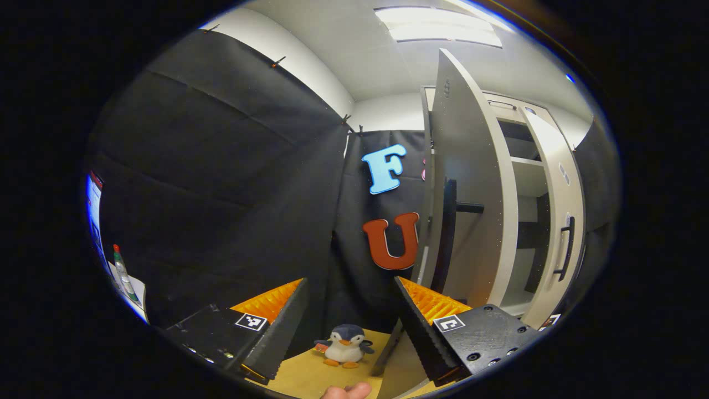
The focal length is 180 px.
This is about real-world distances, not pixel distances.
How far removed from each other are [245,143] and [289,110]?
320mm

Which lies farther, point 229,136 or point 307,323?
point 307,323

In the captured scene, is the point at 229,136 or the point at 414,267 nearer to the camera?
the point at 414,267

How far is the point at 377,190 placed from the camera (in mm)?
1060

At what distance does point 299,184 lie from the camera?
0.836 m

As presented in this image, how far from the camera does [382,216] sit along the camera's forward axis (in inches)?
39.32

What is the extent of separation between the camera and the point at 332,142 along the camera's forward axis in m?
1.080

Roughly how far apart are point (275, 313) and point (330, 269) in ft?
3.198

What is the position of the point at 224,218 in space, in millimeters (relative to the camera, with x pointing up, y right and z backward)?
(-64, -461, -507)

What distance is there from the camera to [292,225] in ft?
2.589

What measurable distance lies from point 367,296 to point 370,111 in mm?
2245

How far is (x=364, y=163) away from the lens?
45.66 inches

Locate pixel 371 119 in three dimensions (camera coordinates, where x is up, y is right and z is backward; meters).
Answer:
(1.156, 0.219, -1.954)

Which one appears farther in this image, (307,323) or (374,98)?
(374,98)

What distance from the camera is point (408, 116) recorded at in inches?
69.51

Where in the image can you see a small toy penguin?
(343, 347)

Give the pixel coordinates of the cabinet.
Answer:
[526, 182]

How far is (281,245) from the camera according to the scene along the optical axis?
28.56 inches

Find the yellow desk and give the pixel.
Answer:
(302, 377)

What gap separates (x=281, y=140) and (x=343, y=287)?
0.986 m
